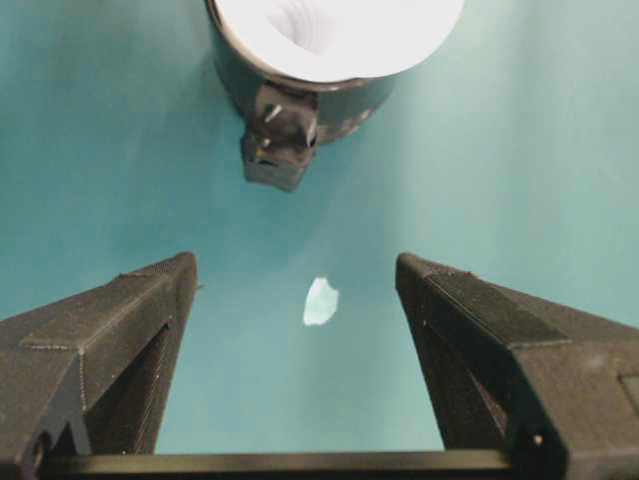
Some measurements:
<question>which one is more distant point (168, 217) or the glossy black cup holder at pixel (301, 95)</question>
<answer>Point (168, 217), I'd say.</answer>
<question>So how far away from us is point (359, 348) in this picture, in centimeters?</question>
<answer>24 cm from the camera.</answer>
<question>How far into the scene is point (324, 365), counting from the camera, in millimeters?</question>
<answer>236 mm from the camera.</answer>
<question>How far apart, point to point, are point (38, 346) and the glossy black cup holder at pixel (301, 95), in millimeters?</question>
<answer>It's about 105 mm.</answer>
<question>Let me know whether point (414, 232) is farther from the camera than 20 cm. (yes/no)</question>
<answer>yes</answer>
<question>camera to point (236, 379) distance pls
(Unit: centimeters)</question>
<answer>Around 23 cm.</answer>
